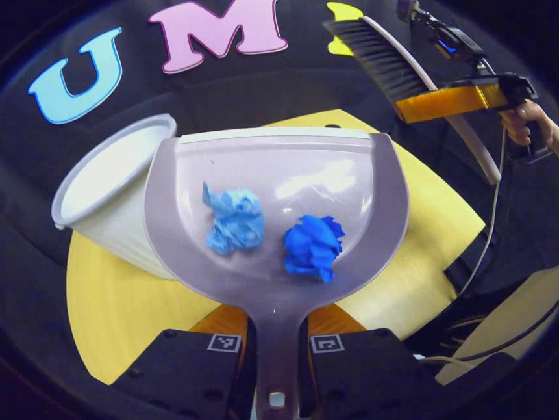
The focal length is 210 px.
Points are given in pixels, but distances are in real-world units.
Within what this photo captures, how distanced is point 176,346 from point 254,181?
12.4 cm

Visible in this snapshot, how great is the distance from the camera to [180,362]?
0.050m

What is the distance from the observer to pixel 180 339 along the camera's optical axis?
0.066m

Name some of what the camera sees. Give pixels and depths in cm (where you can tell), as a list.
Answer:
- broom (380, 60)
- white garbage bin (101, 179)
- light blue paper wad (234, 220)
- darker blue paper wad (312, 247)
- dustpan (276, 173): 14.5 cm
- yellow counter (121, 303)

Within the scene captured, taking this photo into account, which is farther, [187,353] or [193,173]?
[193,173]

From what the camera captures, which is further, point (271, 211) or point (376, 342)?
point (271, 211)

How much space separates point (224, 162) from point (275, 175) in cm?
3.9

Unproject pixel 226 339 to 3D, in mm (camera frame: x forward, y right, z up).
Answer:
(71, -23, -63)

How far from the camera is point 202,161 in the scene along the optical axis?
144 millimetres

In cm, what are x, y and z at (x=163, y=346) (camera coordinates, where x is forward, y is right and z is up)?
(5.9, -4.8, -6.4)

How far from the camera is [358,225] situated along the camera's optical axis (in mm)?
141

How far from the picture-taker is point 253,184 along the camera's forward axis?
0.145m

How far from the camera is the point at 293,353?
8.8 cm

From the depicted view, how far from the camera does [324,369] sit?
5.2 centimetres

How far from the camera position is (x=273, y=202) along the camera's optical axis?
0.144 metres

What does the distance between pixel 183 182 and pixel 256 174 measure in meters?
0.056

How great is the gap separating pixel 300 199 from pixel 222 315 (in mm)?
99

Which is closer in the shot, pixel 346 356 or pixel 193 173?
pixel 346 356
